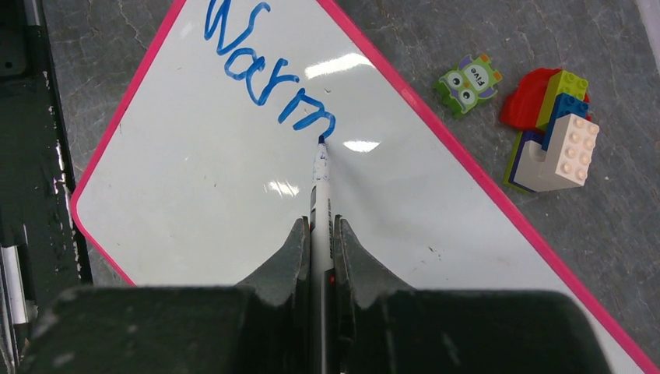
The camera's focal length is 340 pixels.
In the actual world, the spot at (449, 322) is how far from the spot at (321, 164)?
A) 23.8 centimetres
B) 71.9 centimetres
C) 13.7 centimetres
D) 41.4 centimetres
C) 13.7 centimetres
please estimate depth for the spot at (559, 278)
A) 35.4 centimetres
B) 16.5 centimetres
B) 16.5 centimetres
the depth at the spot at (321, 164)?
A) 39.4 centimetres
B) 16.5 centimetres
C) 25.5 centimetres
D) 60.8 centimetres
B) 16.5 centimetres
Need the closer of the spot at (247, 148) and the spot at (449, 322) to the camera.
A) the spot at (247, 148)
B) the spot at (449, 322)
B) the spot at (449, 322)
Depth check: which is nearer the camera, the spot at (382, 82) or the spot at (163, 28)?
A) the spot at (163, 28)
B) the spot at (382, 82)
B) the spot at (382, 82)
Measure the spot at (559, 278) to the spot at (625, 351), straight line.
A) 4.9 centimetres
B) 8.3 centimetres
A) 4.9 centimetres
